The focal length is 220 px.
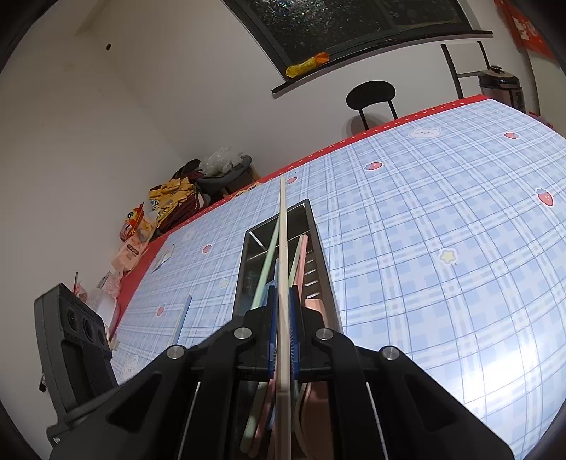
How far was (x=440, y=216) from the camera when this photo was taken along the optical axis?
18.1cm

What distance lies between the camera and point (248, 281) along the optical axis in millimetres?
224

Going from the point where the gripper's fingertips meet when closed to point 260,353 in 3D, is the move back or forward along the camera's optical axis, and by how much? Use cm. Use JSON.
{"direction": "back", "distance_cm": 5.7}

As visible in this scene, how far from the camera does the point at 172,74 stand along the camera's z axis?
0.918m

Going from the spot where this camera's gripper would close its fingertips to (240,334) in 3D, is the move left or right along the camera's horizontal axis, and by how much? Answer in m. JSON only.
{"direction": "left", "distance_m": 0.017}

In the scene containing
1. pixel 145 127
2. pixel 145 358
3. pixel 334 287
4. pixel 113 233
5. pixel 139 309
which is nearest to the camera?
pixel 334 287

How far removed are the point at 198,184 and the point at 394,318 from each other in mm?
1075

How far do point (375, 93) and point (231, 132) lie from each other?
2.705ft

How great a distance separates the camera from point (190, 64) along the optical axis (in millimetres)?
882

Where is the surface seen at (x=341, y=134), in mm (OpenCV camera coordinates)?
(333, -561, 1095)

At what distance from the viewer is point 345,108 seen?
99.3 cm

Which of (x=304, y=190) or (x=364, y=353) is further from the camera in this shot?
(x=304, y=190)

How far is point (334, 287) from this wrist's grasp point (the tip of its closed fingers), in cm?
9.0

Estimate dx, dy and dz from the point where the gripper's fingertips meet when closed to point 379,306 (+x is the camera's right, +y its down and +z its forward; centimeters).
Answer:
(8.1, 2.3, 3.2)

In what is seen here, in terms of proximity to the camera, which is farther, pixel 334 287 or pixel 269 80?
pixel 269 80

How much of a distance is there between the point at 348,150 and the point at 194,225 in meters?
0.460

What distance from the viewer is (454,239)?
15.6 cm

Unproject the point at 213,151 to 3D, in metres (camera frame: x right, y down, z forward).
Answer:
(-0.425, -0.526, 1.248)

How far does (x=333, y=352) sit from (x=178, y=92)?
1453 mm

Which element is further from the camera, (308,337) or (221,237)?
(221,237)

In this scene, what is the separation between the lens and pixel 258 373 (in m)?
0.065

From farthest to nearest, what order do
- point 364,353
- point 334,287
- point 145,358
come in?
point 145,358
point 334,287
point 364,353

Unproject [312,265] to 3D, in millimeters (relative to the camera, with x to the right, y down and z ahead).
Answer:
(29, 29, 204)

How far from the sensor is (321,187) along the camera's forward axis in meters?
0.358

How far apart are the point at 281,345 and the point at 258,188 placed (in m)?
0.459

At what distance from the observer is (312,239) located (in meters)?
0.209

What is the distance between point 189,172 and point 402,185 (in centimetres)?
111.5
